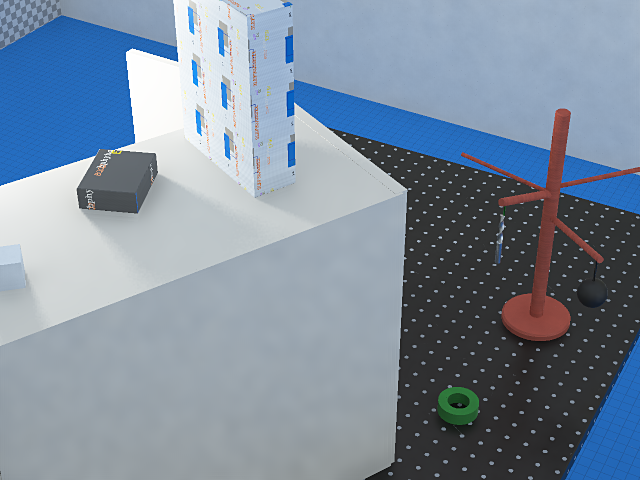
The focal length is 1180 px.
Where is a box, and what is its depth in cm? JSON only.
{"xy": [239, 87], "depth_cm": 128.1}
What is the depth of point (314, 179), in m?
1.376
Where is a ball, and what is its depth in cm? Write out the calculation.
Location: (592, 292)
Opposite edges: (577, 293), (607, 293)
Size in the image = 607 - 577 = 30 px
Actual size ≈ 4.1 cm
Distance = focal length × actual size / size in the image = 1180 × 4.1 / 30 = 161.3 cm
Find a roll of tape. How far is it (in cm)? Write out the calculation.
Location: (456, 413)
Opposite edges: (438, 406), (478, 406)
Size in the image = 478 - 438 = 40 px
Actual size ≈ 5.7 cm
Distance = focal length × actual size / size in the image = 1180 × 5.7 / 40 = 168.2 cm
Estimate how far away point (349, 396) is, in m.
1.483
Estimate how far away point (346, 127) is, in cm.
397.6
